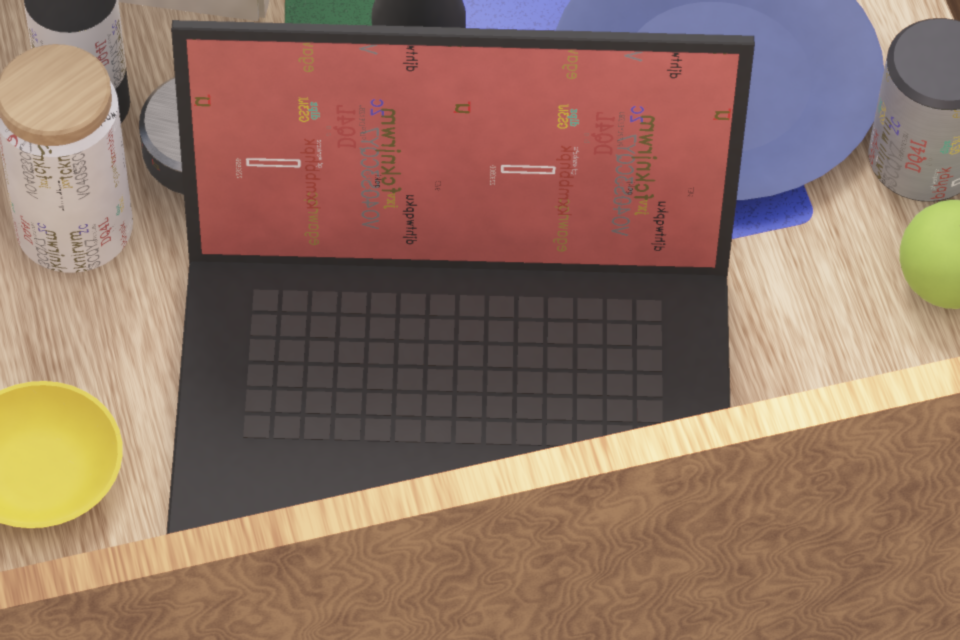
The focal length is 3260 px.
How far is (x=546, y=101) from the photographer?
1.994 metres

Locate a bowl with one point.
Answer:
(54, 453)

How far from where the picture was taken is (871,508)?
1.710 m

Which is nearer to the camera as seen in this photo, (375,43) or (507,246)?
(375,43)

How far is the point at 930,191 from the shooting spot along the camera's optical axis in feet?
7.060

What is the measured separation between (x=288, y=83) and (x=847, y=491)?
48.8 cm

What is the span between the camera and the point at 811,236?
2.150 metres

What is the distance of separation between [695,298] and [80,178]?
1.318 ft

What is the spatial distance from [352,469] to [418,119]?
222mm

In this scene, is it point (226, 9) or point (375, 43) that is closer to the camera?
point (375, 43)

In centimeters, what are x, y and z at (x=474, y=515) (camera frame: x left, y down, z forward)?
(0.3, 9.6, 160.2)

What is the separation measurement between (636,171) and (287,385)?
25.9cm

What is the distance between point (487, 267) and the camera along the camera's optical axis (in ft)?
6.941

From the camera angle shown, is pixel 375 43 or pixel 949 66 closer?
pixel 375 43

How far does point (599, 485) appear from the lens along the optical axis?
5.285 feet

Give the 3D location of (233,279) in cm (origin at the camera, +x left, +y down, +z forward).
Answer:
(15.9, -2.6, 211.0)

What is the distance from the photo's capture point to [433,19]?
80.39 inches

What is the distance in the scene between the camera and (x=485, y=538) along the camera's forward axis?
162.5 centimetres
